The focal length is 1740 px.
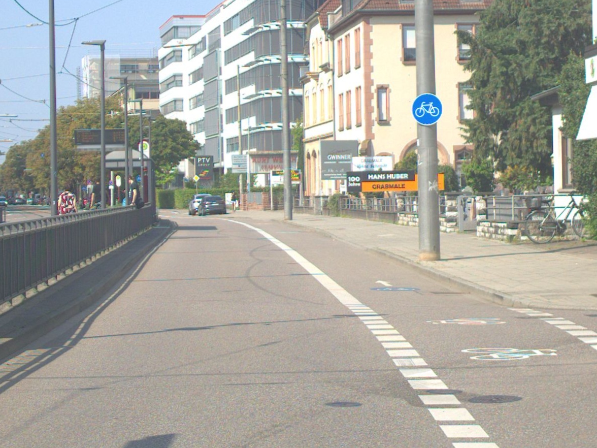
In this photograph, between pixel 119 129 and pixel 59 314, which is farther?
pixel 119 129

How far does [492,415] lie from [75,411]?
9.12 ft

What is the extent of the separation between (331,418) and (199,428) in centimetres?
91

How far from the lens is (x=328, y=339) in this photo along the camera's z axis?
1667cm

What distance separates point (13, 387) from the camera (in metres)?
13.1

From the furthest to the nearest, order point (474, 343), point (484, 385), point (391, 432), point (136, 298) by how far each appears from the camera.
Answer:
point (136, 298) > point (474, 343) > point (484, 385) > point (391, 432)

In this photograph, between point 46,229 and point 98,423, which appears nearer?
point 98,423

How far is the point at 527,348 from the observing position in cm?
1527

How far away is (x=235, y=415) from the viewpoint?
451 inches

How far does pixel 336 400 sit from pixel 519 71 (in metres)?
46.4

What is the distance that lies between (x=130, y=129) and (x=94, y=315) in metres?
32.6

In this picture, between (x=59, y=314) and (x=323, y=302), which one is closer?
(x=59, y=314)

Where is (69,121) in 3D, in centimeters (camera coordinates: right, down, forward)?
(-357, -158, 2697)

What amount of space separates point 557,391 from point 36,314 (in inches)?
305

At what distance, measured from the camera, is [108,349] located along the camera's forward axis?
16141 mm

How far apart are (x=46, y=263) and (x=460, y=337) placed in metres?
6.99

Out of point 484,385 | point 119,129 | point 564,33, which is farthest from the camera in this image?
point 564,33

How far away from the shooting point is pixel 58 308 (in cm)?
1978

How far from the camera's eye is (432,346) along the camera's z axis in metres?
15.7

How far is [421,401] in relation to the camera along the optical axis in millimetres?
12025

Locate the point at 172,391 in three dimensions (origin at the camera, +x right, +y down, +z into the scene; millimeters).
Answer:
(-927, 1224, 12773)

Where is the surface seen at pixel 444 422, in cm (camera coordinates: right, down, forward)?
(94, 126, 1118)

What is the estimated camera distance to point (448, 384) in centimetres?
1305
